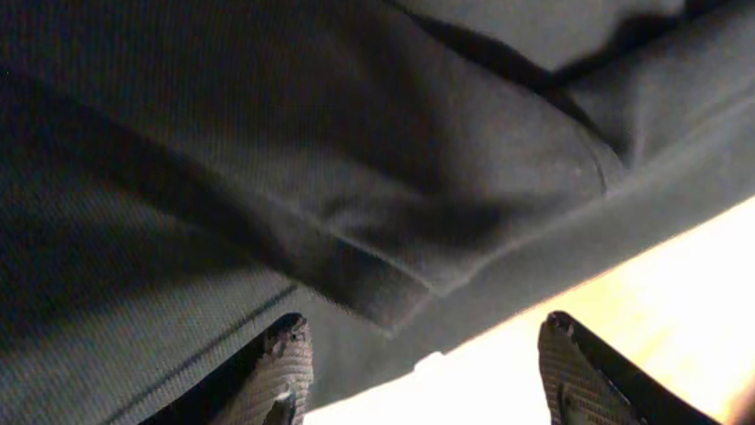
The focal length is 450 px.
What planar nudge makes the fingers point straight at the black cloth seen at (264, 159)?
left 3.4 cm; up 3.3 cm
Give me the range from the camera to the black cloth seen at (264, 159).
9.6 cm
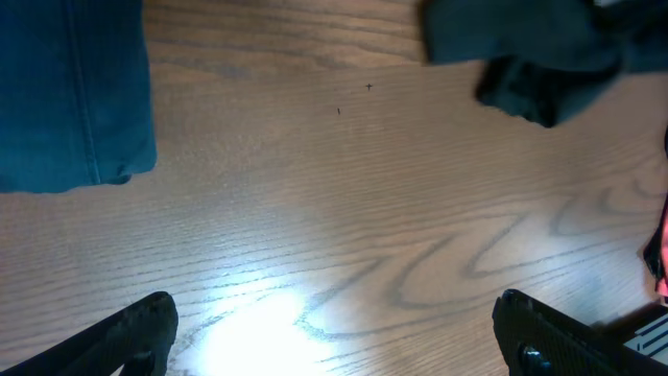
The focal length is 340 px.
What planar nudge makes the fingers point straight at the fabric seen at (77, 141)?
left 13.1 cm; up 1.9 cm
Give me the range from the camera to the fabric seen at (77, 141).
17.1 cm
